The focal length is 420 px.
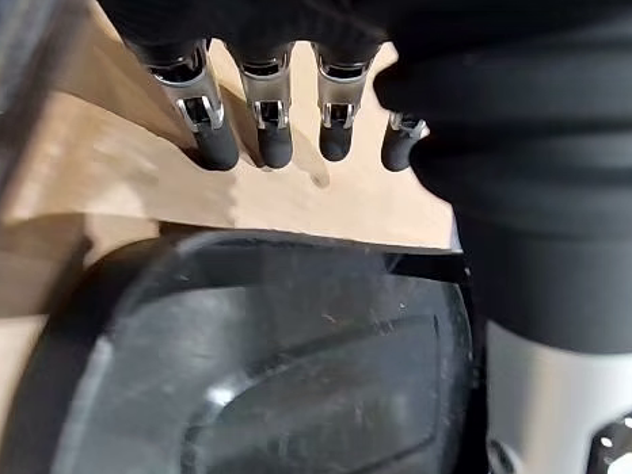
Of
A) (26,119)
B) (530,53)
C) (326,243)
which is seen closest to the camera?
(530,53)

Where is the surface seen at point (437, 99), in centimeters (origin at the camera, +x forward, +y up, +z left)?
(5.7, 1.8, -1.6)

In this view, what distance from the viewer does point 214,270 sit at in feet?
0.439

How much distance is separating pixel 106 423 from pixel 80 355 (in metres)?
0.026

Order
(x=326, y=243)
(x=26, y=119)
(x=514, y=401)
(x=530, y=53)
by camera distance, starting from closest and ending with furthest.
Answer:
1. (x=530, y=53)
2. (x=514, y=401)
3. (x=26, y=119)
4. (x=326, y=243)

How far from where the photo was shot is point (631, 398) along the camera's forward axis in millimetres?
64

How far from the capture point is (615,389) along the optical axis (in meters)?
0.063

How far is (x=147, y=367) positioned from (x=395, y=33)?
0.100m

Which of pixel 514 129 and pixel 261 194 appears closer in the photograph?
pixel 514 129

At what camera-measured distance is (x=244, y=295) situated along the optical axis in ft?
0.465

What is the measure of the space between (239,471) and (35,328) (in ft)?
0.256

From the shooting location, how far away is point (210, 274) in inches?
5.21

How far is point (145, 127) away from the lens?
13.6cm

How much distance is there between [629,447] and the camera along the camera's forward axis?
0.226 ft

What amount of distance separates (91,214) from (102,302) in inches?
1.26

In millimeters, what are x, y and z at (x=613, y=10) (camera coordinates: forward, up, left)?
(46, 23, -31)

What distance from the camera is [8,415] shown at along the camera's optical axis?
0.316 feet

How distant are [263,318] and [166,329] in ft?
0.129

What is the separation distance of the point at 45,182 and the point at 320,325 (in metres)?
0.111

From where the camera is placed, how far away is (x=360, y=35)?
0.294 feet

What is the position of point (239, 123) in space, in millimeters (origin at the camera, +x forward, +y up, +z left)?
(177, 47, 32)

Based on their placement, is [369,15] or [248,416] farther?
[248,416]
